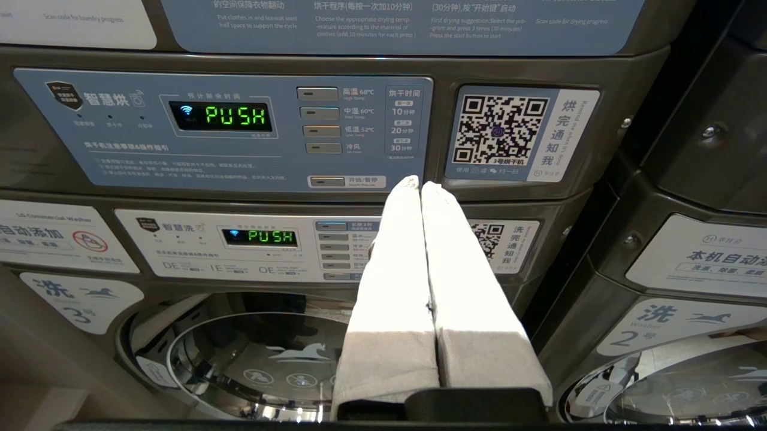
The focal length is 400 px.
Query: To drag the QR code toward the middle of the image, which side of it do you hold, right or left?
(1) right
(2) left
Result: 2
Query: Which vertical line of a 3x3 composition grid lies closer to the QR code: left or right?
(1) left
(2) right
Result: 2
